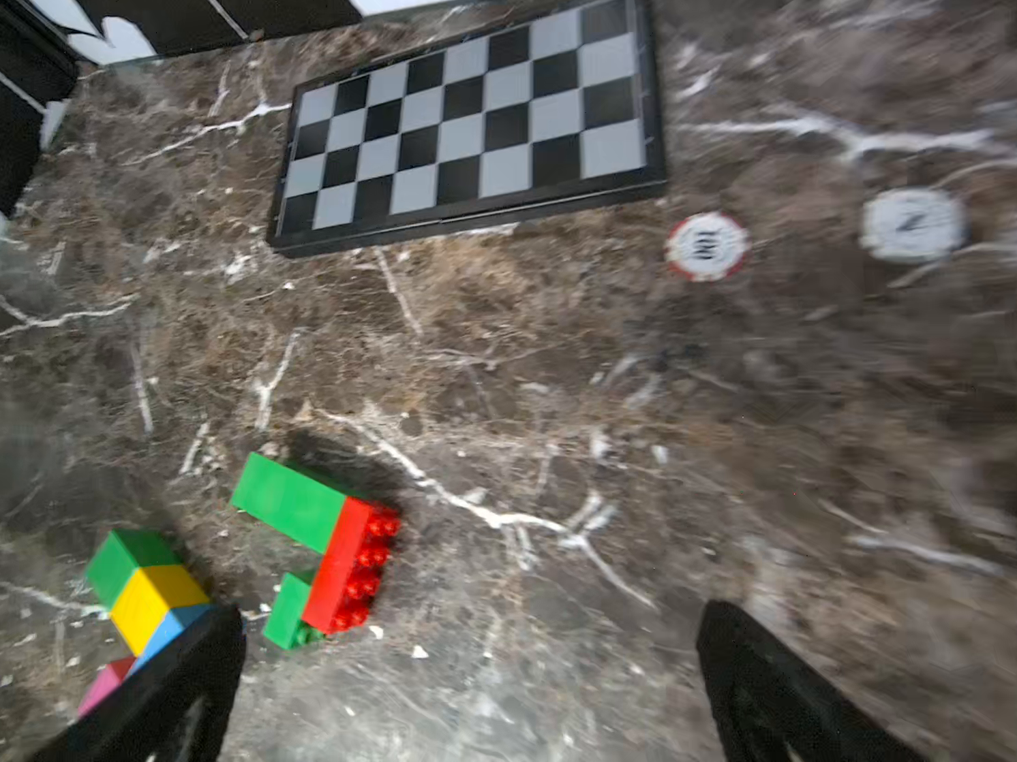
If a hand at the photo's centre reaches for the green brick at (277, 494), does it go right or left? Answer: Left
Measuring x from the photo's centre, increasing to the right, is the red lego brick at (345, 584)'s horizontal error positive or negative? Answer: Negative
